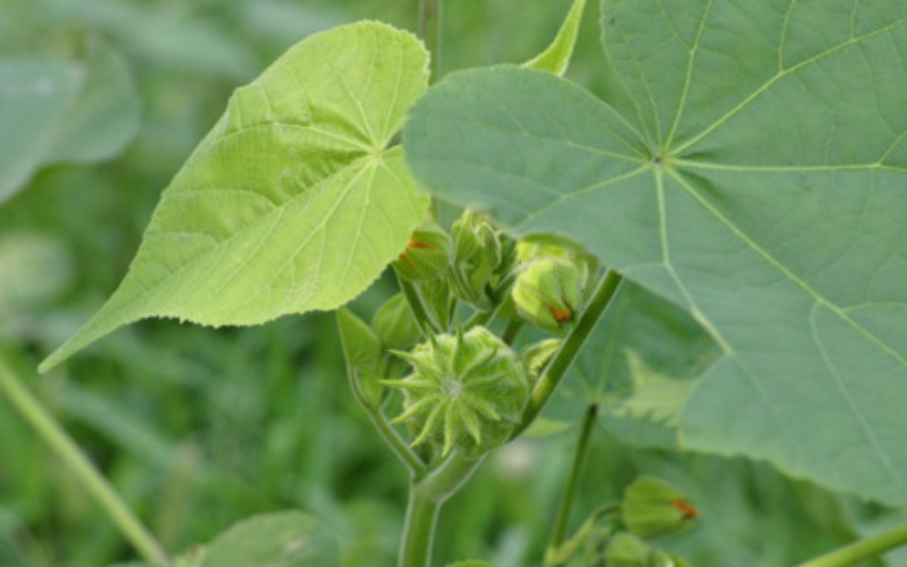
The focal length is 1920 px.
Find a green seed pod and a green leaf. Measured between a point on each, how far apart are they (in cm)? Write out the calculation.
Green seed pod: pixel (463, 392), depth ≈ 29.5 cm
Green leaf: pixel (284, 193), depth ≈ 30.8 cm
Offset across the image ≈ 4.2 cm
Depth offset = 30.8 − 29.5 = 1.3 cm
Straight-line distance = √(offset across the image² + depth offset²) = √(4.2² + 1.3²) = 4.4 cm
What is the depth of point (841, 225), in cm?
28.7
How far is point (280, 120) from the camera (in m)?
0.311
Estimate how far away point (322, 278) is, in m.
0.297
